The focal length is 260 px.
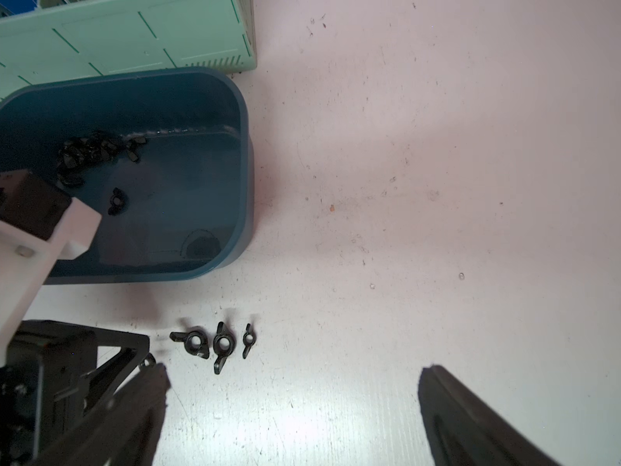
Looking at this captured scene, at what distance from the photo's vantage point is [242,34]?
0.819 ft

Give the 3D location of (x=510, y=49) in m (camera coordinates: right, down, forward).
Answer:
(0.205, -0.175, 0.278)

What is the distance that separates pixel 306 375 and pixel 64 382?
0.168 metres

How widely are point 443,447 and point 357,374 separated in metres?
0.156

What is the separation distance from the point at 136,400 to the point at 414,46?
0.352 metres

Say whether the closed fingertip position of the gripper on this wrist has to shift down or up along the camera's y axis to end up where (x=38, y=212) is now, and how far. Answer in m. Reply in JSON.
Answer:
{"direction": "up", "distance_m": 0.062}

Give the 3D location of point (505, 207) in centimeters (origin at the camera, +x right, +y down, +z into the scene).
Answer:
(17.9, -2.2, 25.0)

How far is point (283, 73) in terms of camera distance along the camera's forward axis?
28.5cm

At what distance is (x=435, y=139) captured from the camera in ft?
0.868

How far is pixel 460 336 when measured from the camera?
0.233 meters

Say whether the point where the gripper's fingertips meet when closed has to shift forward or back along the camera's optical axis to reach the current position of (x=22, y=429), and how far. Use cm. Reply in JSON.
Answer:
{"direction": "forward", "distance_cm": 2.4}

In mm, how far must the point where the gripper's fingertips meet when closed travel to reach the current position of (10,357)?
145

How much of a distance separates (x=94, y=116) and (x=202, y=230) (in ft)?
0.522

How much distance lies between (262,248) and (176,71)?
0.162m

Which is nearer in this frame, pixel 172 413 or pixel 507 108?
pixel 172 413

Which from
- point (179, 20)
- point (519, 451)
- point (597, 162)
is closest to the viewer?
point (519, 451)

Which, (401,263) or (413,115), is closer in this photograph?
(401,263)

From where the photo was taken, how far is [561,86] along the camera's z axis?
26.8 cm

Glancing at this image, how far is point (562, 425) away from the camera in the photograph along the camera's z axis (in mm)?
219

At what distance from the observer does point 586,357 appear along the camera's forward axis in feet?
0.743

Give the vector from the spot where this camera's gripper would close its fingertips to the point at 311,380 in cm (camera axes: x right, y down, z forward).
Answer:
(0.4, 7.2, 13.7)

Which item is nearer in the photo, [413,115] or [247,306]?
[247,306]

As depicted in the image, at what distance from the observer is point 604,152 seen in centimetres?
25.5

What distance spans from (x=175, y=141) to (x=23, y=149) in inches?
5.62

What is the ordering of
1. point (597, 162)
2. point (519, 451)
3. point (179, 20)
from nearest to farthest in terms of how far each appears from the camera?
1. point (519, 451)
2. point (179, 20)
3. point (597, 162)

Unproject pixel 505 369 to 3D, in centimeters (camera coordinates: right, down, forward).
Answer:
(16.3, 10.7, 22.7)

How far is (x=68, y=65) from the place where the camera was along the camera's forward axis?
25.7 centimetres
